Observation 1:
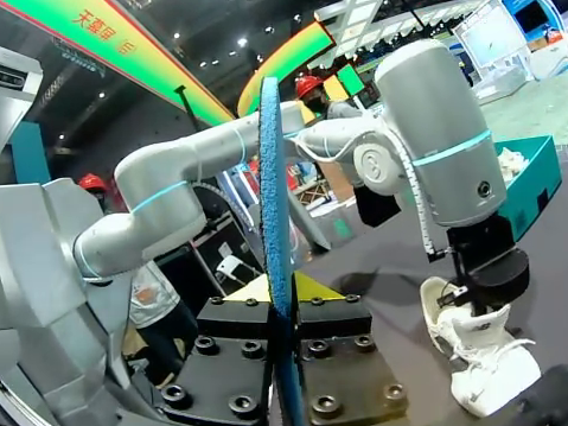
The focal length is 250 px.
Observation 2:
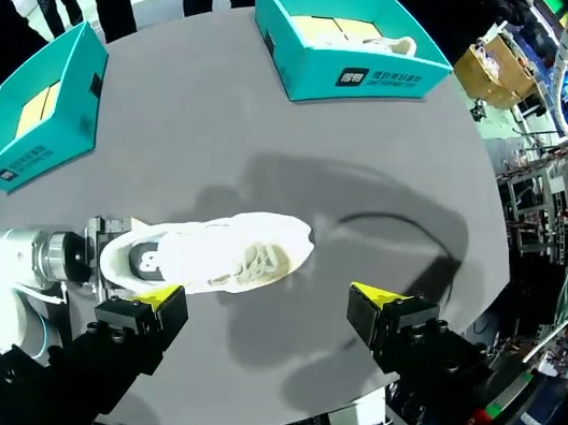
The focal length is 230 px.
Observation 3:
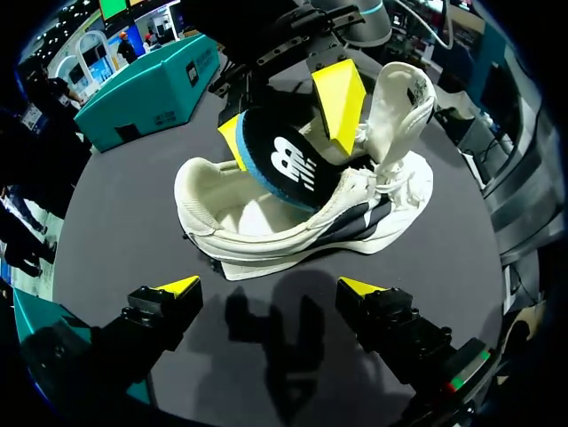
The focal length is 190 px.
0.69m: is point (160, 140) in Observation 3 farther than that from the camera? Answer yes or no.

no

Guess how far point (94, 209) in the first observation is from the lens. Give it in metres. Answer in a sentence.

In camera coordinates, point (94, 209) in the first observation has a depth of 0.50m.

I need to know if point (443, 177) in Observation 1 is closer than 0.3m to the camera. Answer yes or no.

yes

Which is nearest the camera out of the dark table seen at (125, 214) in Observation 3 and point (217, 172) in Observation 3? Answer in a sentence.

Out of the dark table seen at (125, 214) in Observation 3 and point (217, 172) in Observation 3, closest to the camera is point (217, 172) in Observation 3.

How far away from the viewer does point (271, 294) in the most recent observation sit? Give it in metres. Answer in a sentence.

The scene depth at point (271, 294) in the most recent observation is 0.18m.

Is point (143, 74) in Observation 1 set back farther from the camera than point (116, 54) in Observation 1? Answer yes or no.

yes

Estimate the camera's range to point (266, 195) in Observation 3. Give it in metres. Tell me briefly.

From the lens, point (266, 195) in Observation 3 is about 0.18m away.

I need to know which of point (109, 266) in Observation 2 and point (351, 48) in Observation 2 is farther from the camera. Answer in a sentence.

Between point (351, 48) in Observation 2 and point (109, 266) in Observation 2, the one that lies farther from the camera is point (351, 48) in Observation 2.

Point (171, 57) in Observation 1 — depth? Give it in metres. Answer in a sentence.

The distance between the lens and point (171, 57) in Observation 1 is 4.91m.

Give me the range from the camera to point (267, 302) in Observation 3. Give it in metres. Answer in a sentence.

The z-distance from the camera to point (267, 302) in Observation 3 is 0.17m.

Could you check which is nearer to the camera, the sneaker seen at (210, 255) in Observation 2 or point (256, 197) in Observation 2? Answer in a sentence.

Of the sneaker seen at (210, 255) in Observation 2 and point (256, 197) in Observation 2, the one in front from the camera's view is the sneaker seen at (210, 255) in Observation 2.

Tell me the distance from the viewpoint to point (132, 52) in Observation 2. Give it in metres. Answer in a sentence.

The distance from the camera to point (132, 52) in Observation 2 is 0.36m.

